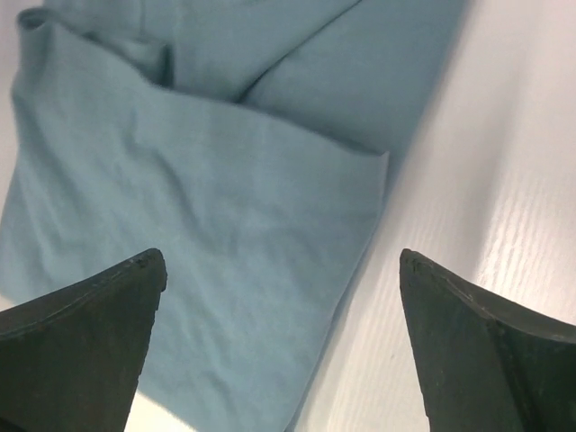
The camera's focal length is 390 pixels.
[request] what is distance between point <46, 32> and point <553, 128>
Measure in centimetres.
[reply] 31
[request] what is distance between point <400, 222> and point <286, 402>
Measure in centimetres.
[reply] 14
[request] what is distance between point <278, 17> and point <315, 406>
Measure in centimetres.
[reply] 23
[request] Which is farther from the spot the photo was taken from, point <278, 17> or point <286, 402>?
[reply] point <286, 402>
[request] I want to know how far point <400, 222> is from the camera. Measure in centimetres.
[reply] 20
[request] At what distance from the camera does point <315, 406> appear? Measure in centimetres.
[reply] 24
[request] Checking: how far is point <553, 128> from my camera right now? Measure in centimetres.
[reply] 17
